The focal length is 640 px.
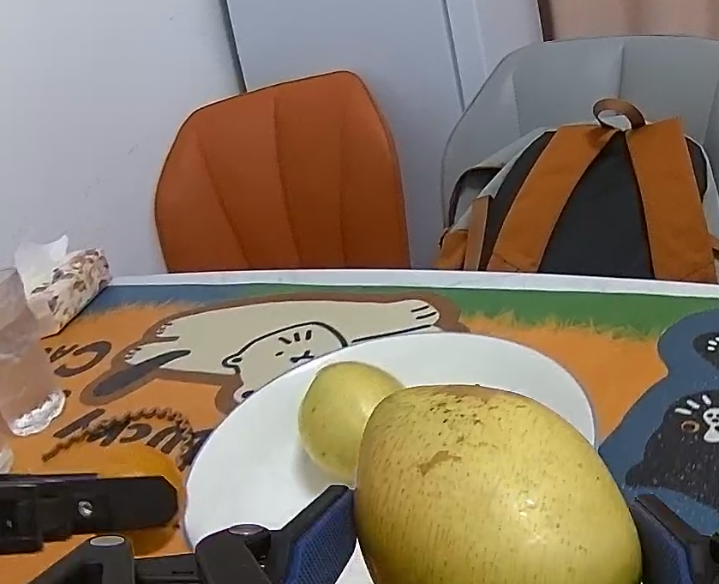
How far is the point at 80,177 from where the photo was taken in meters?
1.05

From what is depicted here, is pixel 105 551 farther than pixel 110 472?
No

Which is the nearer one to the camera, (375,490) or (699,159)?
(375,490)

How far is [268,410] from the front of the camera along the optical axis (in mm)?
368

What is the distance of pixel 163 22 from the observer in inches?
45.84

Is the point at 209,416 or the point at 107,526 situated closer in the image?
the point at 107,526

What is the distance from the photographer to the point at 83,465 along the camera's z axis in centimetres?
43.0

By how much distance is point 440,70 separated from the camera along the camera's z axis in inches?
43.48

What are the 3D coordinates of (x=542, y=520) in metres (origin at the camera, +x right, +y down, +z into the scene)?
(0.031, 0.039, 0.102)

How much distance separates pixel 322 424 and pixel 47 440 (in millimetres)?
305

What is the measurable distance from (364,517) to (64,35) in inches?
44.66

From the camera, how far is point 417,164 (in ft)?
3.92

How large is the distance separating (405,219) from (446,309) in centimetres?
63.1

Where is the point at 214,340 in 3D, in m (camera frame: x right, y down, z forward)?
(-0.130, 0.041, 0.560)

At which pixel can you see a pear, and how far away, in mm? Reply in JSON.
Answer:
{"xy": [494, 518], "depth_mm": 103}

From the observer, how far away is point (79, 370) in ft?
1.93

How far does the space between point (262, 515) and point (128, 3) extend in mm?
1101

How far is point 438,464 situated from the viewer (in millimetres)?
115
